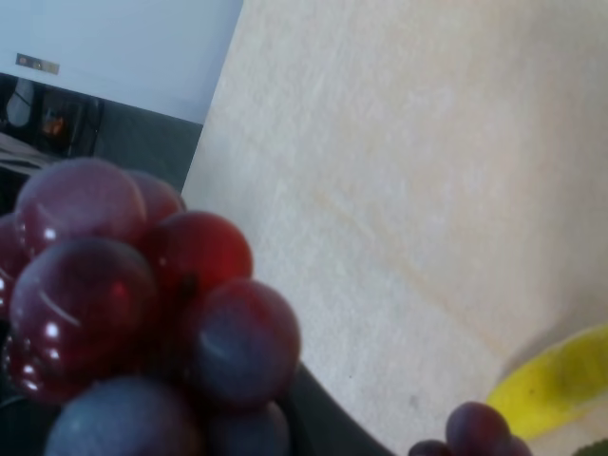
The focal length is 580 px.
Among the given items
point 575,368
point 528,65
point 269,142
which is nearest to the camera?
point 575,368

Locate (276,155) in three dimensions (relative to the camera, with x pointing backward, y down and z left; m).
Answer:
(-0.676, -0.099, 0.038)

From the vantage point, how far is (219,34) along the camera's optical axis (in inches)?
34.86

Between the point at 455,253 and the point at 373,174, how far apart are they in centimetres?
12.7

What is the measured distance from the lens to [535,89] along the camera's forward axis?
361mm

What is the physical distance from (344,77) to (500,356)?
32.0cm

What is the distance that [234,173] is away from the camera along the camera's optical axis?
787 millimetres

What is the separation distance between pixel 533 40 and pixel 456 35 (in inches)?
2.97

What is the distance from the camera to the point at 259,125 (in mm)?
732

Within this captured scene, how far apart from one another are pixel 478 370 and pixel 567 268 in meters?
0.09

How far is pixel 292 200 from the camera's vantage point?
0.63m

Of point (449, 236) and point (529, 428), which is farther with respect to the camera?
point (449, 236)

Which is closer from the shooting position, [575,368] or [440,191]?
[575,368]

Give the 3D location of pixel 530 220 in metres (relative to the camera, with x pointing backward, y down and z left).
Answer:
(-0.351, -0.012, -0.132)

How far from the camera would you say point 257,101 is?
2.458 feet

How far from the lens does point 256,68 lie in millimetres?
767

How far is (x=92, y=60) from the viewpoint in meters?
0.83

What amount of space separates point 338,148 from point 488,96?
18.8 cm

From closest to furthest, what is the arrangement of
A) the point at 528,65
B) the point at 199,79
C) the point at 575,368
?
the point at 575,368 < the point at 528,65 < the point at 199,79

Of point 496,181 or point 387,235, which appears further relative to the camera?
point 387,235

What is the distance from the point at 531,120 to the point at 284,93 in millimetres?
373

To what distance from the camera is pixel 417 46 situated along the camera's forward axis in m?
0.47

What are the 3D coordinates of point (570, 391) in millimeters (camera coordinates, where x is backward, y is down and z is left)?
(-280, 72, -124)
